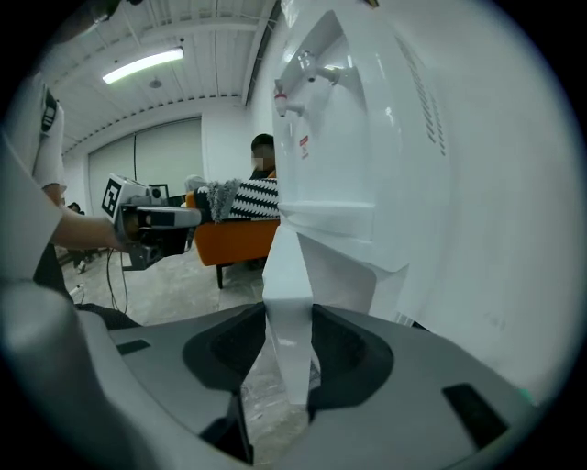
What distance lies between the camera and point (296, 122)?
0.813 ft

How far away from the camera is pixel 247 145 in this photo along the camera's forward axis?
2608 millimetres

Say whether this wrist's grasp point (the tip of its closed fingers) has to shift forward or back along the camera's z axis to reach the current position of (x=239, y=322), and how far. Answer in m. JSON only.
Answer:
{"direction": "back", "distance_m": 0.037}

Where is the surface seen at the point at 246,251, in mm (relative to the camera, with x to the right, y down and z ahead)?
(-239, 76, 703)

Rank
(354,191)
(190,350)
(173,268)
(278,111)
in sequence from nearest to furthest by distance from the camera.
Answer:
(190,350) < (354,191) < (278,111) < (173,268)

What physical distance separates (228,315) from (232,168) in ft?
10.562

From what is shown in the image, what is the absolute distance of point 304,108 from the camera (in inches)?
8.32

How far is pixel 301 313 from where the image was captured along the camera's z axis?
95 millimetres

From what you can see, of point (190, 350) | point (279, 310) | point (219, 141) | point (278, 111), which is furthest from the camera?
point (219, 141)

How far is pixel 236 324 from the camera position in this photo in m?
0.066

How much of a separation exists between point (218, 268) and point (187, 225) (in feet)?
2.053

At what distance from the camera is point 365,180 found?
143 mm

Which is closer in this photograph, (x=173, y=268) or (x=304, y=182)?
(x=304, y=182)

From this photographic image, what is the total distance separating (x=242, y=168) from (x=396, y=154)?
3.180 m

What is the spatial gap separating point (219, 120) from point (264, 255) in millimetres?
3336

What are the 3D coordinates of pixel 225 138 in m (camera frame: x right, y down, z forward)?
(-1.422, -2.097, 2.427)

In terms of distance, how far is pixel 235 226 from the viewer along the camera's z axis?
64.4 cm

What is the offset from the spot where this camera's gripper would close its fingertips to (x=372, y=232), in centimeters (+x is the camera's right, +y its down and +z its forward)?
(8.5, -5.7, 1.6)

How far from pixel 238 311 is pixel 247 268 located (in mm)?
918

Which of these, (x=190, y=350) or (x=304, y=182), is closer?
(x=190, y=350)

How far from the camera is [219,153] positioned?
248.4 centimetres

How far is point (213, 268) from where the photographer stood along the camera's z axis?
94.9cm

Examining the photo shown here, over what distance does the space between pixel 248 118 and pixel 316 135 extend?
11.336ft

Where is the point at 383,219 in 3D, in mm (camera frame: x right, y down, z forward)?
(84, -15, 112)

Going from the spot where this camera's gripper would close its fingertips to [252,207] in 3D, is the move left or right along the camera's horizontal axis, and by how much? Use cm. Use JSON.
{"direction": "left", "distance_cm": 17.4}

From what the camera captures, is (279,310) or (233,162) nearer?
(279,310)

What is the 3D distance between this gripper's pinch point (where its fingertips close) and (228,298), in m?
0.689
